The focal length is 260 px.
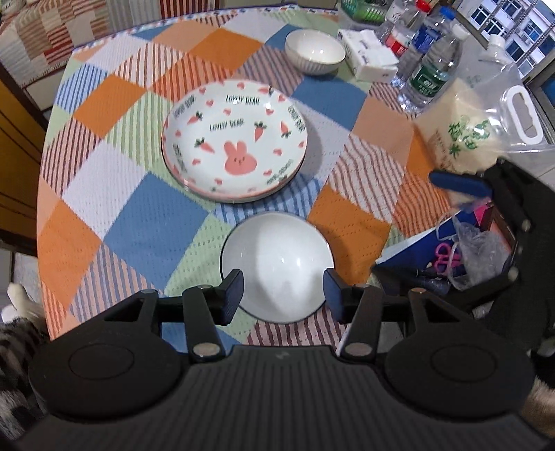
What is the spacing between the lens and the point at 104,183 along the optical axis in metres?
0.328

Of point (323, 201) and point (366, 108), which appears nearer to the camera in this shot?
point (323, 201)

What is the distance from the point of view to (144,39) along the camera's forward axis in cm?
43.5

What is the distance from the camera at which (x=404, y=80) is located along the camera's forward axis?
439 millimetres

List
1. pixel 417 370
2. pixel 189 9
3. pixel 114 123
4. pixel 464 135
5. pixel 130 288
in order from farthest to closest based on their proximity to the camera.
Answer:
pixel 189 9, pixel 114 123, pixel 464 135, pixel 130 288, pixel 417 370

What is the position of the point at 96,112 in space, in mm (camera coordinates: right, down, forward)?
(-340, -190, 362)

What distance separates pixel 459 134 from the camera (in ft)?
1.076

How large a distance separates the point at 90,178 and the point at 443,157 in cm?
58.9

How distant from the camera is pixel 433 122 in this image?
386 mm

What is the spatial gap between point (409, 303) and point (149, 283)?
0.312m

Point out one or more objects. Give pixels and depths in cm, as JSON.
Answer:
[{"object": "patchwork-clothed bench", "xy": [145, 229], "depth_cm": 32.0}, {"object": "white tissue pack", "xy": [367, 59], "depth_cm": 43.4}, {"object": "small ribbed white bowl", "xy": [315, 52], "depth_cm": 44.8}]

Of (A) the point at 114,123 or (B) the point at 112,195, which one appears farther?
(A) the point at 114,123

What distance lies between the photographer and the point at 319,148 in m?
0.404

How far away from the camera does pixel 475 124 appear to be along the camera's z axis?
31.1 cm

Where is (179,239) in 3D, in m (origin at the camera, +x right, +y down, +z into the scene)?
(-0.134, 0.033, 0.325)

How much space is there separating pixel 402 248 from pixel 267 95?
315 mm

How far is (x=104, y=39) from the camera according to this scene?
1.394ft

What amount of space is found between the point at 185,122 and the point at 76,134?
232 millimetres
